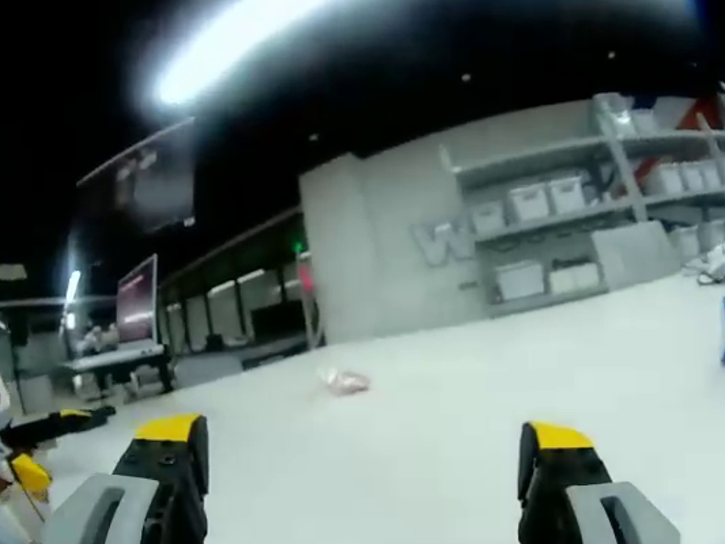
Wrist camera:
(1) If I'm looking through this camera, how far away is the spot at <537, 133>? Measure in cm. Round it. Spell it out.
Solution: two hundred forty-seven centimetres
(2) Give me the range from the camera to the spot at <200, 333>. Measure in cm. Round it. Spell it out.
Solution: four hundred forty-five centimetres
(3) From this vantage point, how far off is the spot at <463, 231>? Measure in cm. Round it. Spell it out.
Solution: two hundred seventy-nine centimetres
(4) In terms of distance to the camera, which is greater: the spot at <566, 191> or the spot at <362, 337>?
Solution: the spot at <362, 337>
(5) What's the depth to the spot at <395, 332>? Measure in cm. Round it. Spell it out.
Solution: two hundred ninety-eight centimetres
